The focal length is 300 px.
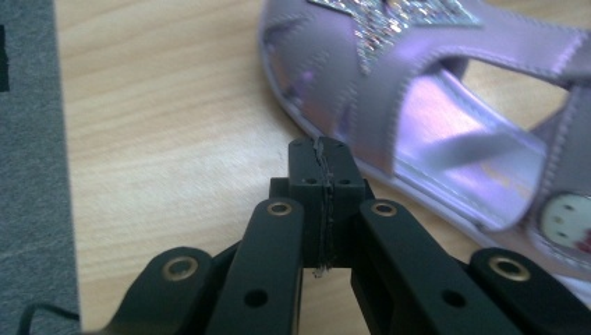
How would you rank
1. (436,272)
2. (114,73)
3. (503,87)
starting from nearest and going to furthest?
(436,272)
(114,73)
(503,87)

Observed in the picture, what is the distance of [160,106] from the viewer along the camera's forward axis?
0.403 feet

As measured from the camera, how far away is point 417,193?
119mm

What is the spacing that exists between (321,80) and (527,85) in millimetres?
115

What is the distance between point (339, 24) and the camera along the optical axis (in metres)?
0.105

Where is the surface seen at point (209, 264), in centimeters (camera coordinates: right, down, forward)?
(-1.7, 2.0, 6.2)

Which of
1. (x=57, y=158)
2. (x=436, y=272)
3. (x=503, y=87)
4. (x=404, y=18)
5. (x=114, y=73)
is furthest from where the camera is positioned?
(x=57, y=158)

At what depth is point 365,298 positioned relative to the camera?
74mm

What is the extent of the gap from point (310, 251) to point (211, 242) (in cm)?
4.4

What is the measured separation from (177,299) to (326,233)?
0.043 m

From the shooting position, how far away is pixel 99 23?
0.428 ft

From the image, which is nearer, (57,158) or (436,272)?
(436,272)

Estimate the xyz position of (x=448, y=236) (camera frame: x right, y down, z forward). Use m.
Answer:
(0.064, 0.029, 0.124)

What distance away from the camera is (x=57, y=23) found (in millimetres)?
128

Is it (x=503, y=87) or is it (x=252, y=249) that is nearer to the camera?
(x=252, y=249)

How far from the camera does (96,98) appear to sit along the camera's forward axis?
121mm

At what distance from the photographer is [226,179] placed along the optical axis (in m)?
0.118

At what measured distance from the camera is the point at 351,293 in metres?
0.112

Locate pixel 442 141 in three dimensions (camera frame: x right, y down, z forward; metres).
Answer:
(0.059, -0.010, 0.119)

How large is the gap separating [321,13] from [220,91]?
0.051m

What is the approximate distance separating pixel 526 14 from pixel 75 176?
0.766 ft

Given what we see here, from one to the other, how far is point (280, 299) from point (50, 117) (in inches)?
36.17

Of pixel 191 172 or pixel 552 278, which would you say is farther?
pixel 191 172
